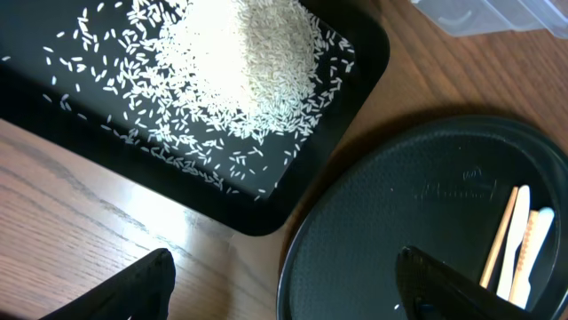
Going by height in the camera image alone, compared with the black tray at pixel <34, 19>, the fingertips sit lower.
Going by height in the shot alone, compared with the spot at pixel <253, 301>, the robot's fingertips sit higher.
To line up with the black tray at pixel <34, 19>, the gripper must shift left.
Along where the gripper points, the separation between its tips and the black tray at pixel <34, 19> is 15.3 cm.
